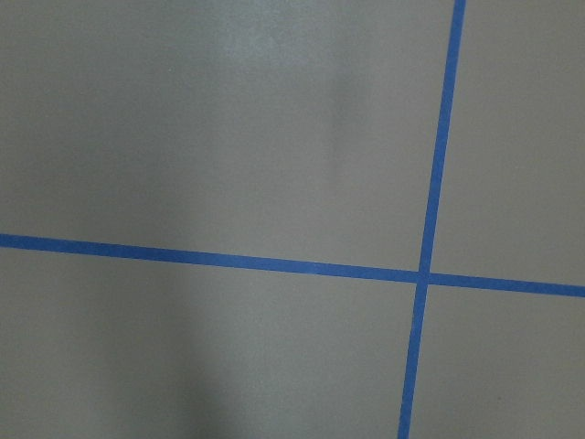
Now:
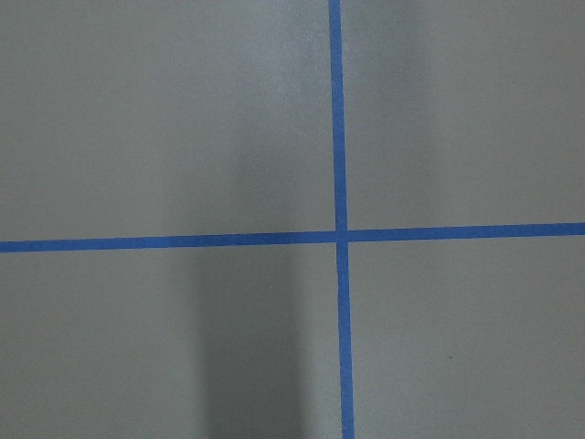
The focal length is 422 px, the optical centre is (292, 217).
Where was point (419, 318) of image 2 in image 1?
[479, 364]
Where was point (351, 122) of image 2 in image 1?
[450, 162]
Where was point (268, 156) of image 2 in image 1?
[361, 184]
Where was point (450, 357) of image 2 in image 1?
[499, 400]
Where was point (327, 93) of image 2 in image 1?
[432, 127]
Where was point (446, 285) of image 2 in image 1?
[508, 335]
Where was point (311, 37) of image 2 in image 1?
[425, 62]
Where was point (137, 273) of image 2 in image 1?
[198, 291]
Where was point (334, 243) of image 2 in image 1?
[414, 284]
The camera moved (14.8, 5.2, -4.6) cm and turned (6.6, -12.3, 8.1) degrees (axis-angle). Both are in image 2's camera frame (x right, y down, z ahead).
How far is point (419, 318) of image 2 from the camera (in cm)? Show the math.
In image 1: (479, 364)
Lens distortion: small
With the camera's turn undone = (479, 364) rotated by (-6.6, 12.3, -8.1) degrees = (642, 406)
Disparity in x = 642 - 419 = 223 px
Pixels from centre = 642 - 292 = 350 px
Depth = (focal length × move right - pixels from centre × move ahead) / disparity = (422 × 14.8 - 350 × (-4.6)) / 223 = (6245.6 - (-1610)) / 223 = 7855.6 / 223 = 35.2 cm
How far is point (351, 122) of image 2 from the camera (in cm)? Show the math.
In image 1: (450, 162)
Lens distortion: small
With the camera's turn undone = (450, 162) rotated by (-6.6, 12.3, -8.1) degrees = (554, 177)
Disparity in x = 554 - 351 = 203 px
Pixels from centre = 554 - 292 = 262 px
Depth = (focal length × move right - pixels from centre × move ahead) / disparity = (422 × 14.8 - 262 × (-4.6)) / 203 = (6245.6 - (-1205.2)) / 203 = 7450.8 / 203 = 36.7 cm
